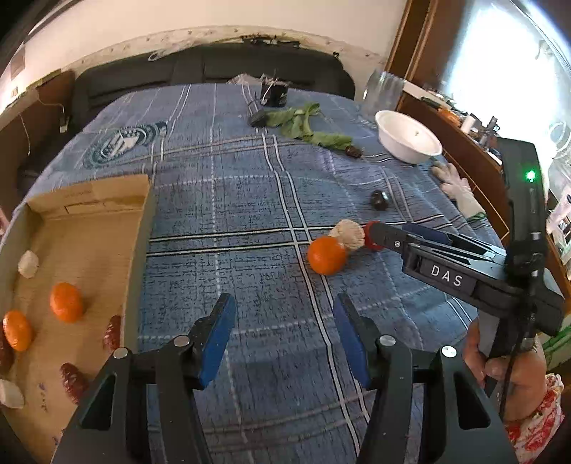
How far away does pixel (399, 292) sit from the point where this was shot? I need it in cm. Roughly 18.4 cm.
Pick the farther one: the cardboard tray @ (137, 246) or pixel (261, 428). It's the cardboard tray @ (137, 246).
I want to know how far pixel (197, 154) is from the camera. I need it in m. Roughly 0.247 m.
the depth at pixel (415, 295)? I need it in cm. It's about 18.4 cm away.
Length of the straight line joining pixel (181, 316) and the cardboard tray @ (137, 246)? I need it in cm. It's about 6.0 cm.
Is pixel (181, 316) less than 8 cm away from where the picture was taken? No
